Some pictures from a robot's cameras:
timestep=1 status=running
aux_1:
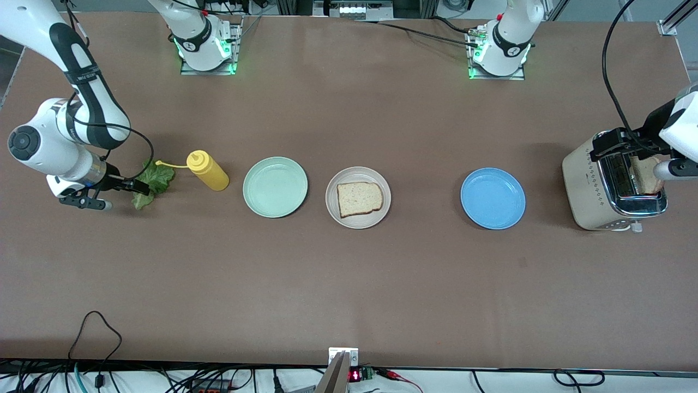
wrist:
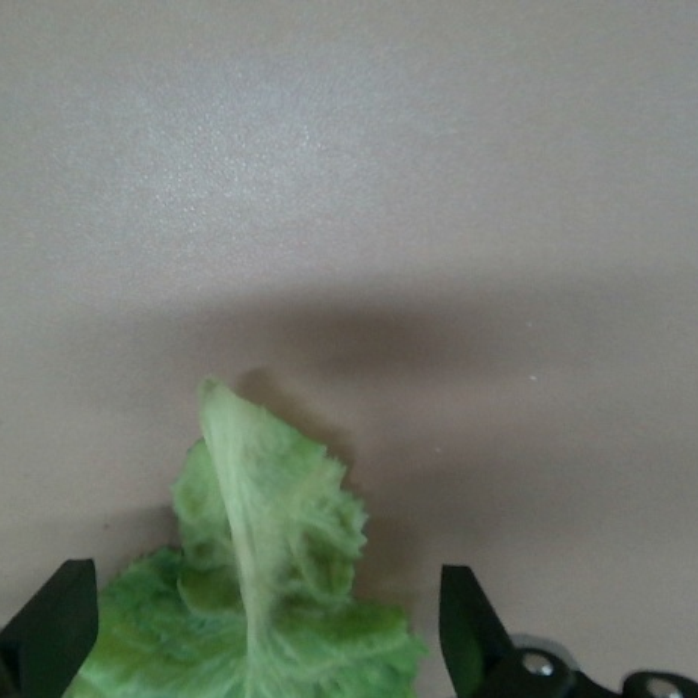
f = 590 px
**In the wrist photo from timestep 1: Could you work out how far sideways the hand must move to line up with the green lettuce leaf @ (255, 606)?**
left 0.6 centimetres

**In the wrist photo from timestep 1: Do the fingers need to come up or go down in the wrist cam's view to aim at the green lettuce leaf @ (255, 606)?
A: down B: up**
A: down

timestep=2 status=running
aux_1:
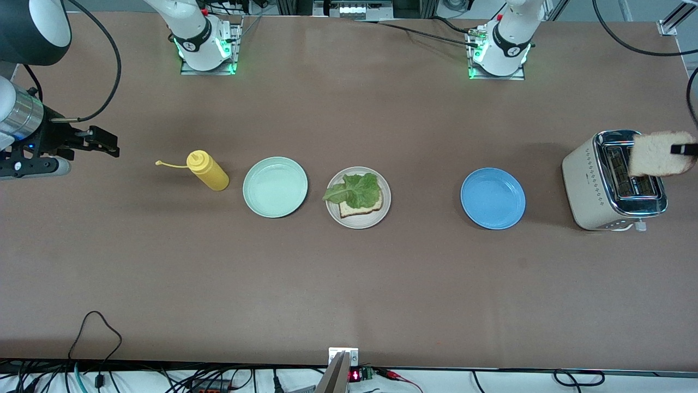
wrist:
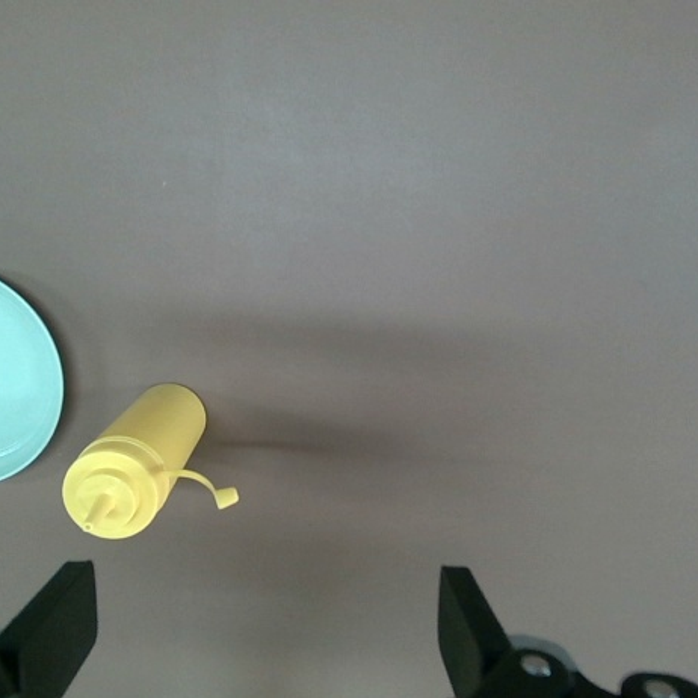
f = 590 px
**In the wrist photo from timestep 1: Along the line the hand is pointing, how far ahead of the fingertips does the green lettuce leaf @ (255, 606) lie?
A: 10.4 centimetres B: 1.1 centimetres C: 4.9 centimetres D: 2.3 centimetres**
B: 1.1 centimetres

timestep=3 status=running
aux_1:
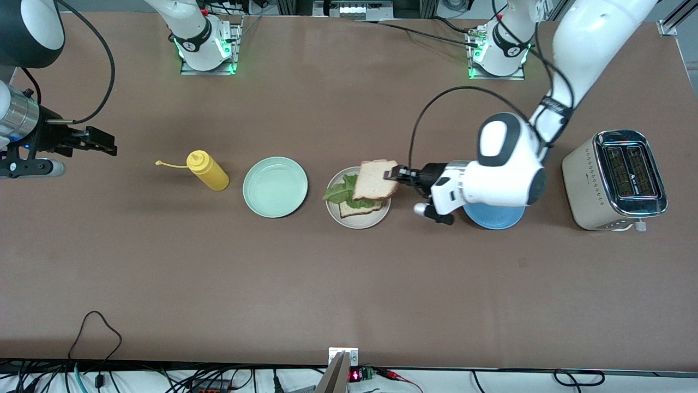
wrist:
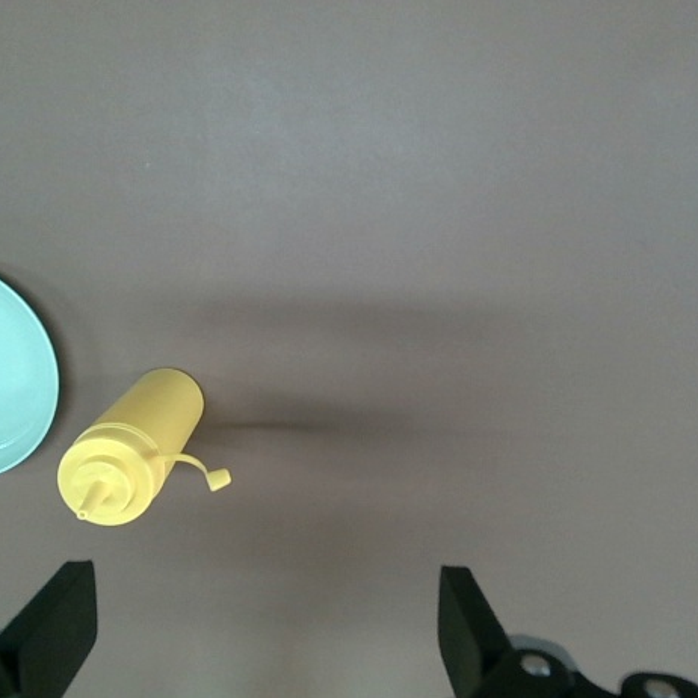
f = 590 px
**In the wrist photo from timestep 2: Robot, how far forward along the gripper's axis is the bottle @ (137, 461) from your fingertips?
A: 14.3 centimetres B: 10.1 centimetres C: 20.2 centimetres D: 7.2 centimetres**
C: 20.2 centimetres

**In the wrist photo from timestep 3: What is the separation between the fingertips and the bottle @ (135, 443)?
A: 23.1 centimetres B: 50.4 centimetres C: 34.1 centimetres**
A: 23.1 centimetres

